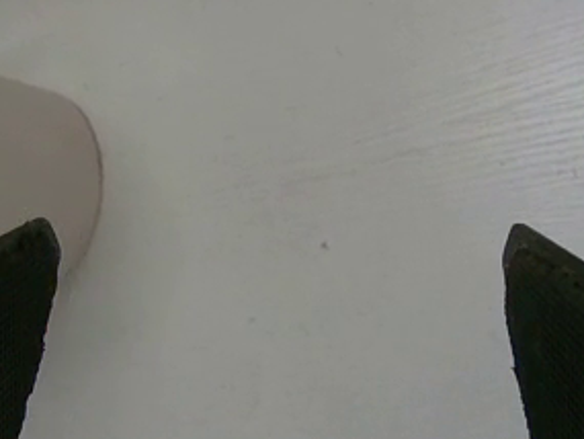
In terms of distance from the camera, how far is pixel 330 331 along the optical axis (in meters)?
0.47

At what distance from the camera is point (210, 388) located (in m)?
0.52

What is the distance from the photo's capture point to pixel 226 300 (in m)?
0.52

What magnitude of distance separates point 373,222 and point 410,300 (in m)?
0.05

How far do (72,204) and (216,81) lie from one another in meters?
0.14

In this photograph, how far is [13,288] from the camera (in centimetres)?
13.1

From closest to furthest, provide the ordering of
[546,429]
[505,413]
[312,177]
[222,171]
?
1. [546,429]
2. [505,413]
3. [312,177]
4. [222,171]

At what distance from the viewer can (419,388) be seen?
43.9cm

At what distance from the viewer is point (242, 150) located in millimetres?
519

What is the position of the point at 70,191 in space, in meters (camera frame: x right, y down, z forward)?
(-0.156, -0.020, 0.570)

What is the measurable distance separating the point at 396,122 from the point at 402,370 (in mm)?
138

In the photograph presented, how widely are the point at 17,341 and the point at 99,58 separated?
19.71 inches

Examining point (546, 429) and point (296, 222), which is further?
point (296, 222)

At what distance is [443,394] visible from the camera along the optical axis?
431 mm

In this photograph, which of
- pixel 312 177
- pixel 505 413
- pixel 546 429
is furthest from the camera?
pixel 312 177

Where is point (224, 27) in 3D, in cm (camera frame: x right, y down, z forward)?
(-4.5, -12.9, 53.3)

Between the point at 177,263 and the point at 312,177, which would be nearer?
the point at 312,177

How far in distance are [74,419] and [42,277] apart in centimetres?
48.4

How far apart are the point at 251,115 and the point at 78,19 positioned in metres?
0.20

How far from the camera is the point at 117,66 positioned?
1.938 feet

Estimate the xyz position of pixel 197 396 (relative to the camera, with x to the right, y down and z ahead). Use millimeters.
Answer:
(-61, 113, 530)

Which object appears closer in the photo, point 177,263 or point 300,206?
point 300,206

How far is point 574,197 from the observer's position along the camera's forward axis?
39.5 cm
